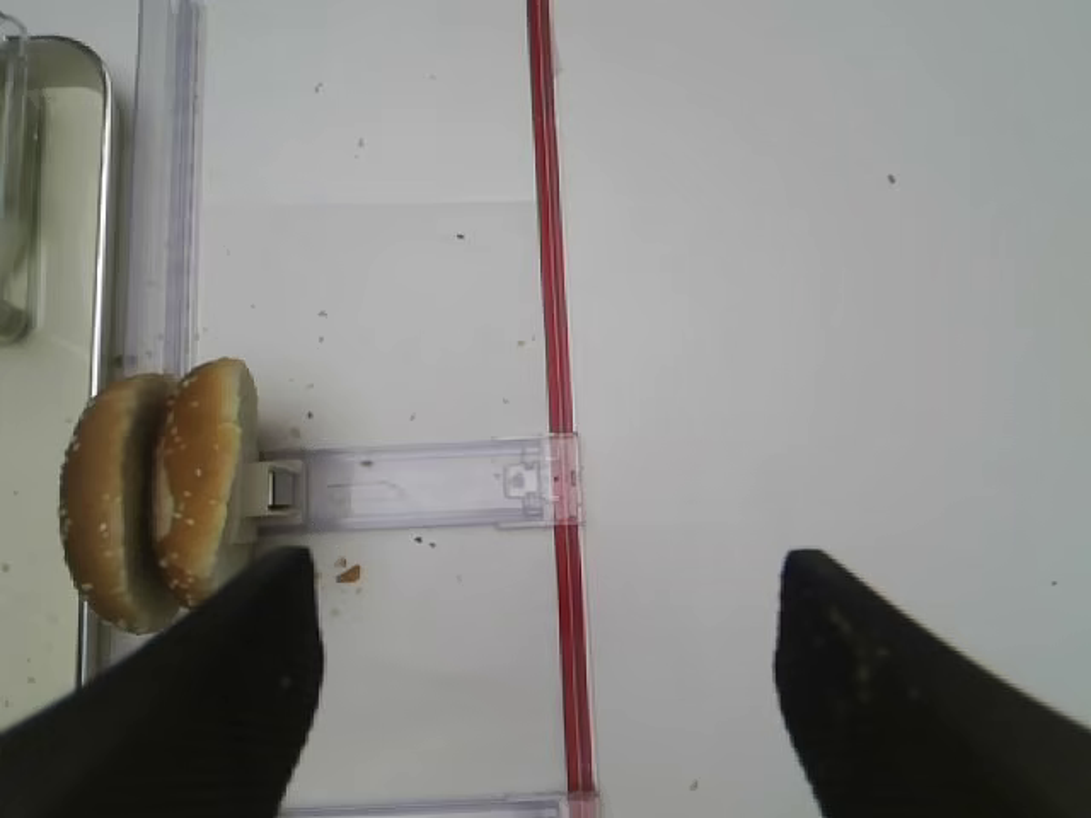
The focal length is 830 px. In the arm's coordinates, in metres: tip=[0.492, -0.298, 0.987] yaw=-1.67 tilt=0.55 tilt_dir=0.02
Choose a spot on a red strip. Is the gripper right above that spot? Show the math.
Red strip: pixel (570, 563)
Going straight down, the gripper lands at: (582, 557)
Error right in the picture ≈ -0.005 m
Error up in the picture ≈ -0.002 m
Picture right, in the arm's axes = (cos(yaw), sin(yaw)) = (cos(-1.67), sin(-1.67)) = (-0.099, -0.995)
Picture up, in the arm's axes = (-sin(yaw), cos(yaw)) = (0.995, -0.099)
Move = error right × picture right + error up × picture up = -0.005 × (-0.099, -0.995) + (-0.002) × (0.995, -0.099) = (-0.001, 0.005) m
New position = tip + move = (0.492, -0.298) + (-0.001, 0.005) = (0.491, -0.293) m
Distance to move = √((-0.001)² + 0.005²) = 0.005 m
Lined up (within 0.02 m)? 0.005 < 0.02, so yes
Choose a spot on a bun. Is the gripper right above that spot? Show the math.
Bun: pixel (108, 459)
Going straight down, the gripper lands at: (582, 557)
Error right in the picture ≈ -0.143 m
Error up in the picture ≈ 0.032 m
Picture right, in the arm's axes = (cos(yaw), sin(yaw)) = (cos(-1.67), sin(-1.67)) = (-0.099, -0.995)
Picture up, in the arm's axes = (-sin(yaw), cos(yaw)) = (0.995, -0.099)
Move = error right × picture right + error up × picture up = -0.143 × (-0.099, -0.995) + 0.032 × (0.995, -0.099) = (0.046, 0.139) m
New position = tip + move = (0.492, -0.298) + (0.046, 0.139) = (0.538, -0.159) m
Distance to move = √(0.046² + 0.139²) = 0.146 m
Lined up (within 0.02 m)? 0.146 ≥ 0.02, so no
